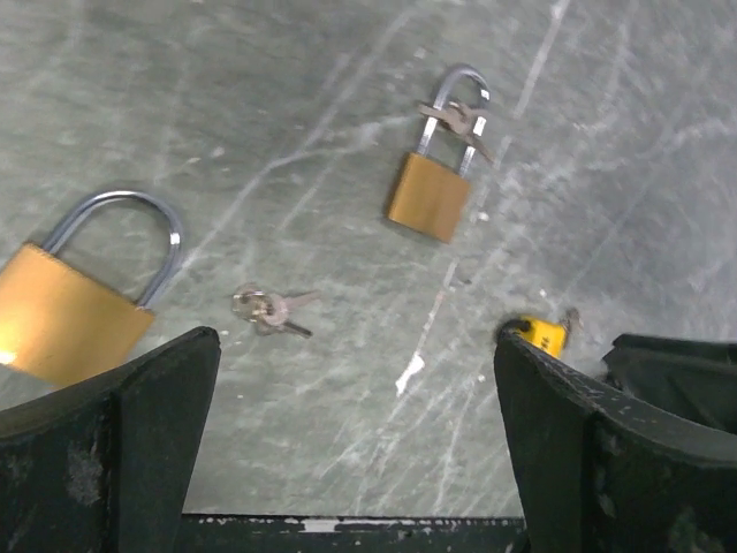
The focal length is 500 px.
Operator: What gripper opening do I need for the brass padlock at (48, 323)?
1: 0.066 meters
2: 0.121 meters
Robot: 1
Operator: In this picture, how far from the camera is the shackle at (93, 201)?
1: 0.234 meters
2: 0.150 meters
3: 0.096 meters
Robot: 1
Operator: What's the camera depth reading for the brass padlock at (48, 323)?
1: 0.224 meters
2: 0.349 meters
Robot: 1
Operator: Taking depth into account, what's the distance between the shackle at (93, 201) and the brass padlock at (48, 323)?
1: 0.060 meters
2: 0.041 meters
Robot: 1
Operator: What's the end-to-end length of the brass padlock at (48, 323)?
1: 0.210 meters
2: 0.101 meters
Robot: 2
